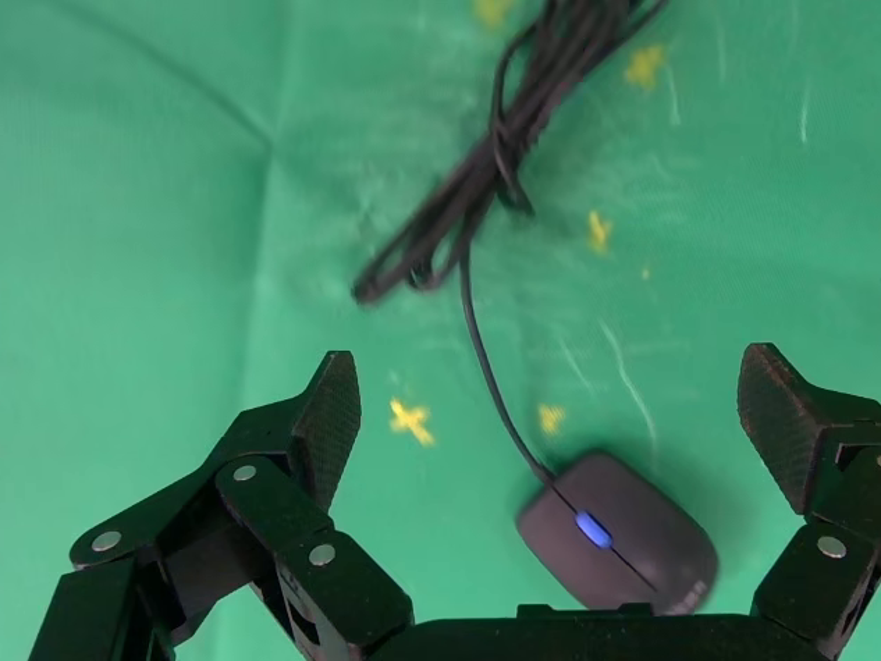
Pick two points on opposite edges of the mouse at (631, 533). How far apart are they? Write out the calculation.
Actual size ≈ 6.1 cm
Edge pixels: (575, 596), (667, 495)
Size in pixels = √((667 − 575)² + (596 − 495)²) = 137 px
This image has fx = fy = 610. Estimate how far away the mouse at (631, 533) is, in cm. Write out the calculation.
Depth = focal length × actual size / size in pixels = 610 × 6.1 / 137 = 27.2 cm
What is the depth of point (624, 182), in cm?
22.0
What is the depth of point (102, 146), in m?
0.17
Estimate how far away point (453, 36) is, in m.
0.19
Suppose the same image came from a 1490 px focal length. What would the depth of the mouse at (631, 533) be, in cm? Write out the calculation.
Depth = focal length × actual size / size in pixels = 1490 × 6.1 / 137 = 66.3 cm
